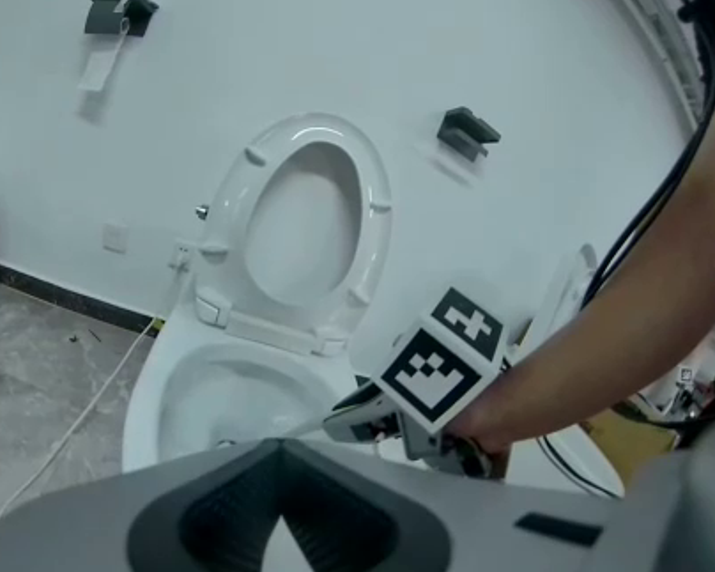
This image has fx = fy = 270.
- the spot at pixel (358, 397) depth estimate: 0.30 metres
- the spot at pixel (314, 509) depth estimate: 0.08 metres
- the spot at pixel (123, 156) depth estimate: 0.58 metres
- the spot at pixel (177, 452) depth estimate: 0.30 metres
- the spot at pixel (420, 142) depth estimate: 0.85 metres
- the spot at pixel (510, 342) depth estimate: 1.30 metres
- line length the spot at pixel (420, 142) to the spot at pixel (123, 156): 0.95 metres
